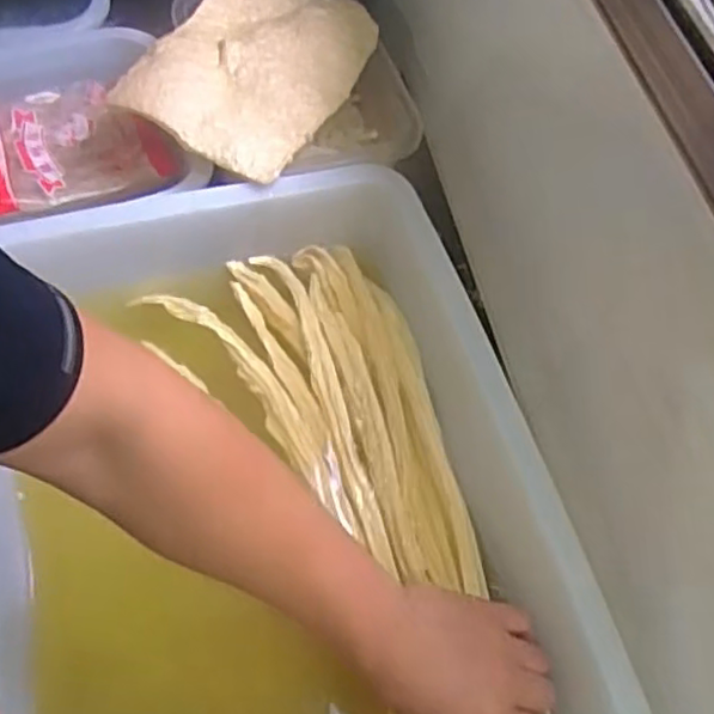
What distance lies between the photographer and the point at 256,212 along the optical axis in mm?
662

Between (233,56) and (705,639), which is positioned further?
(233,56)

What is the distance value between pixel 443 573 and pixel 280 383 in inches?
7.57

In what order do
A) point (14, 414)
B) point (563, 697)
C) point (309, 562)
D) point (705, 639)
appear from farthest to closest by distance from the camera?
point (563, 697), point (705, 639), point (309, 562), point (14, 414)

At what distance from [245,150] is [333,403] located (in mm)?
219

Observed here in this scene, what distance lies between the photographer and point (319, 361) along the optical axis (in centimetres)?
67.5

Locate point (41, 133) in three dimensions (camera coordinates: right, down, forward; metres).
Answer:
(-0.287, -0.203, 0.695)

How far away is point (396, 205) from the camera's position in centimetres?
67.3

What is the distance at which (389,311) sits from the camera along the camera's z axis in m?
0.71

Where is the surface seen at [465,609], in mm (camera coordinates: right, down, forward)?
(69, 163, 551)

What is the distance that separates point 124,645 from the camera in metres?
0.59

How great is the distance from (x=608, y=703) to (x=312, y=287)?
37.7 centimetres

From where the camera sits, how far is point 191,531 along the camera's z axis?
41.3 cm

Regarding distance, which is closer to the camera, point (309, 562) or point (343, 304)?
point (309, 562)

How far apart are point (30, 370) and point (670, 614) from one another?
40.2 centimetres

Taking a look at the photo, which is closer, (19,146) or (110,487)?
(110,487)

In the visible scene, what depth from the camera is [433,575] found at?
612mm

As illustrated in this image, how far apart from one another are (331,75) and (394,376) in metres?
0.27

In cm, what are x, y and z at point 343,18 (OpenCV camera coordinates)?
(-1.2, -30.5, 69.7)

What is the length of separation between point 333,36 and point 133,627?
513mm

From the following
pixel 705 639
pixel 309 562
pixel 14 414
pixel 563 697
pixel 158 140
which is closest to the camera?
pixel 14 414

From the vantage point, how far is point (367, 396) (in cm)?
67.3

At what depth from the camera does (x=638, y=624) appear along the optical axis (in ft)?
1.78
